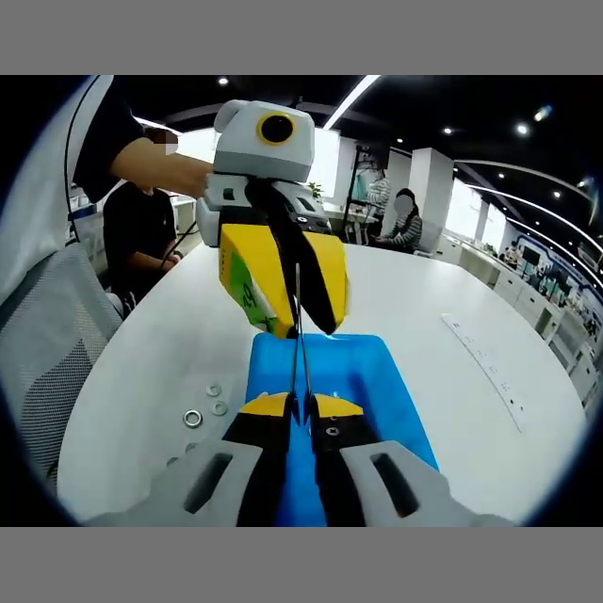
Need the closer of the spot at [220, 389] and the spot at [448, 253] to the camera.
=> spot at [220, 389]
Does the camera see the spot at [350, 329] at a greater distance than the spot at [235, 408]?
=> yes
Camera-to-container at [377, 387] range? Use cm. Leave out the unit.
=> 15.8
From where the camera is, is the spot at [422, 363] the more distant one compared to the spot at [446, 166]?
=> no
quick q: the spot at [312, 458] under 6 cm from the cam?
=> no
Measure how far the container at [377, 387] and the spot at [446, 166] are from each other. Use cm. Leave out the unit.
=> 480.9
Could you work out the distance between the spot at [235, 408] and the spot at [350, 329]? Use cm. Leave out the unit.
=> 18.6
